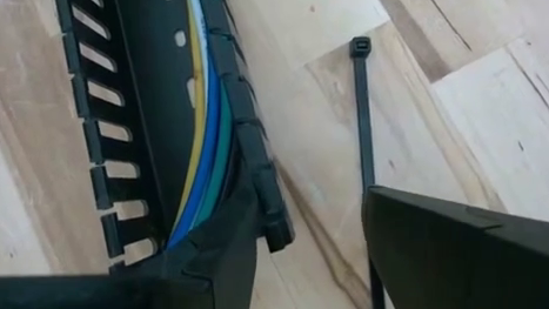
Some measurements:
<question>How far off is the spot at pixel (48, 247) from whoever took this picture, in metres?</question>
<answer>Approximately 0.158 metres.</answer>
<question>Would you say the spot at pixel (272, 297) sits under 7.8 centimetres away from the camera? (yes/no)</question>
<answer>No.</answer>
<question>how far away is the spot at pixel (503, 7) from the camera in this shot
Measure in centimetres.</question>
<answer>Approximately 15.1 centimetres.</answer>
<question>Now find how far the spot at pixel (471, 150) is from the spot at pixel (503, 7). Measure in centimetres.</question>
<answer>Approximately 6.1 centimetres.</answer>
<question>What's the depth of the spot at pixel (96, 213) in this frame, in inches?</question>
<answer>Approximately 6.2 inches.</answer>
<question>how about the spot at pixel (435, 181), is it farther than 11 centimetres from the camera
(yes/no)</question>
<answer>Yes.</answer>
